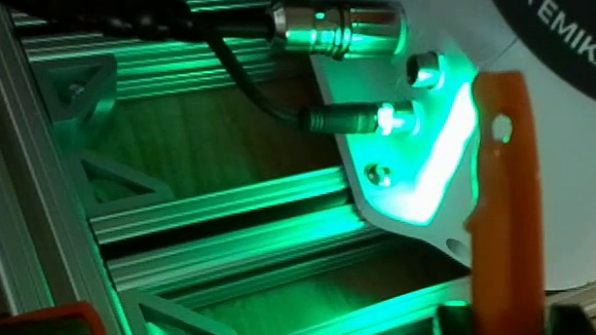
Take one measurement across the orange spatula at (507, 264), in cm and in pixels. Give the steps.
Actual size ≈ 1.5 cm
Opposite edges: (472, 266), (543, 264)
Size in pixels = √((543 − 472)² + (266 − 264)²) = 71 px
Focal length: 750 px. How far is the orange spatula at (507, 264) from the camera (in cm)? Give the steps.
Distance = focal length × actual size ÷ size in pixels = 750 × 1.5 ÷ 71 = 15.8 cm
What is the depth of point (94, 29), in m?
0.311
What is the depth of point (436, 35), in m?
0.324
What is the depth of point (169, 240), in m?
0.320
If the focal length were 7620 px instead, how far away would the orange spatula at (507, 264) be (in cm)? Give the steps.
Distance = focal length × actual size ÷ size in pixels = 7620 × 1.5 ÷ 71 = 161.0 cm
